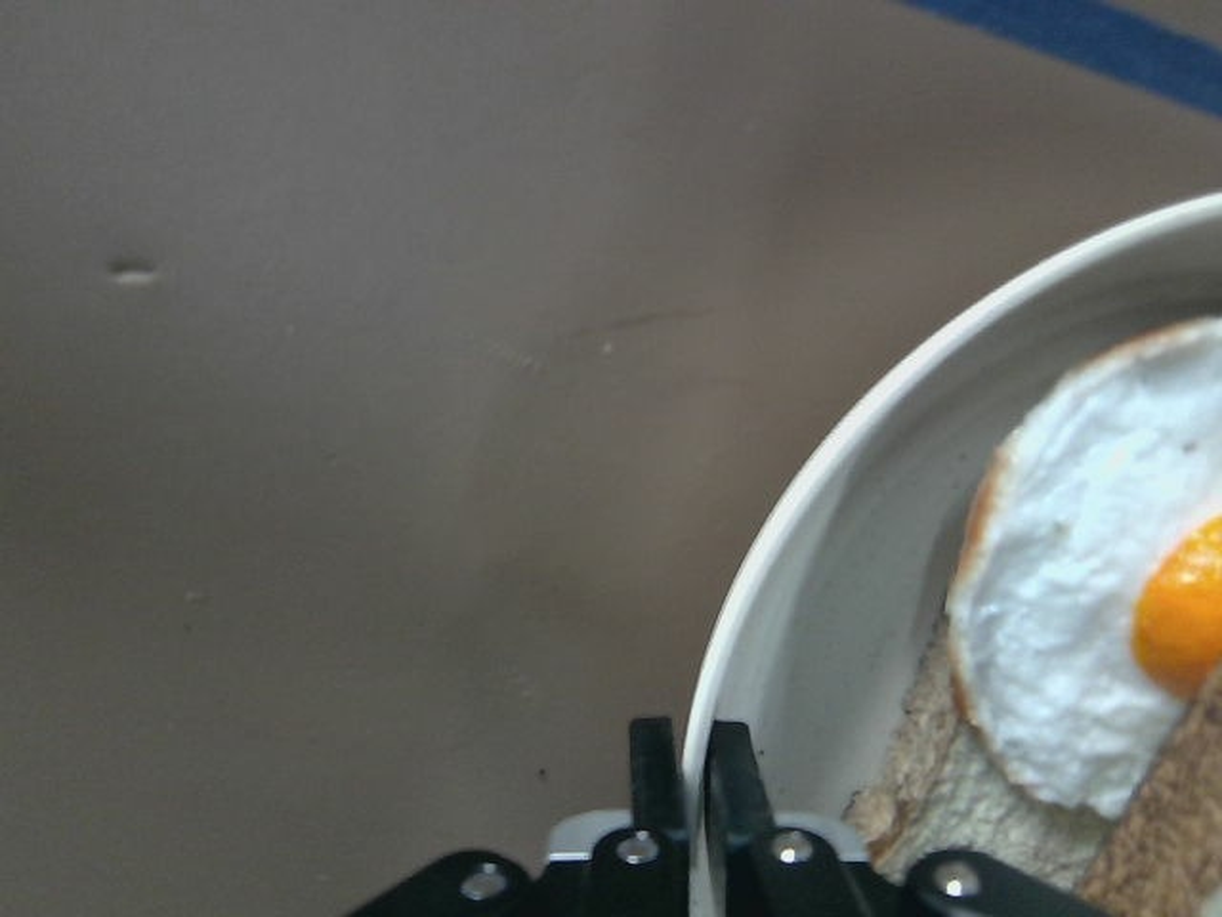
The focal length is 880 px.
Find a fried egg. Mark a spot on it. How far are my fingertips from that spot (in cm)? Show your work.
Where the fingertips would meet: at (684, 779), depth: about 16.0 cm
Fried egg: at (1083, 602), depth: about 15.4 cm
Ahead = object depth - fingertip depth = 15.4 - 16.0 = -0.6 cm
Right of the fingertips: about 6.9 cm
Down from the fingertips: about -3.3 cm
Total distance = sqrt(ahead^2 + right^2 + down^2) = sqrt((-0.6)^2 + 6.9^2 + (-3.3)^2) = 7.7 cm
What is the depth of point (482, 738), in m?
0.176
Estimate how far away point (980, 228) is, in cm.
15.8
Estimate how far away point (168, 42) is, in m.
0.133
